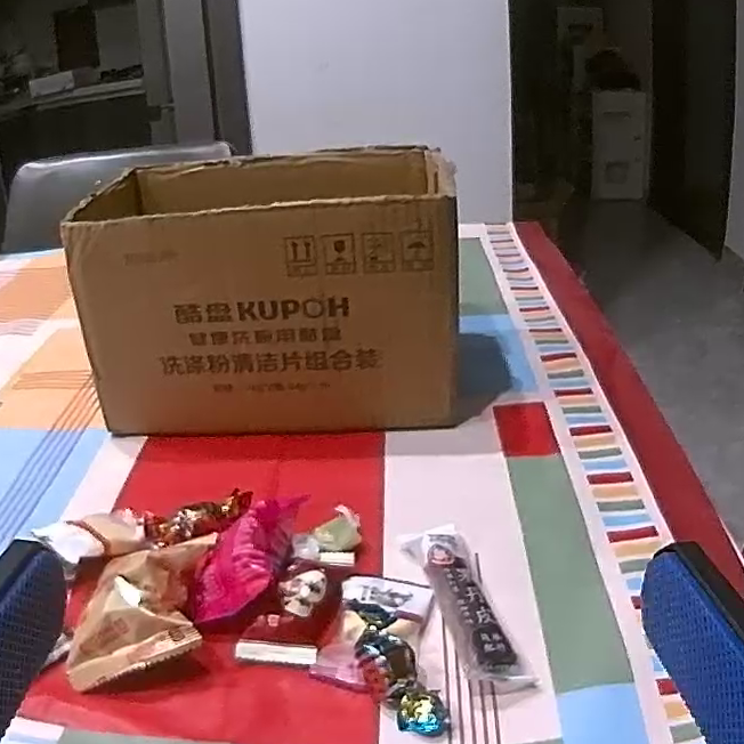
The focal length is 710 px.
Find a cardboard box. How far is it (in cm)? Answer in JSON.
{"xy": [251, 293], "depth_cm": 40.1}
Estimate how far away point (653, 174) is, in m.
3.423
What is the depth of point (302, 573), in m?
0.308
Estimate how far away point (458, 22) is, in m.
1.429
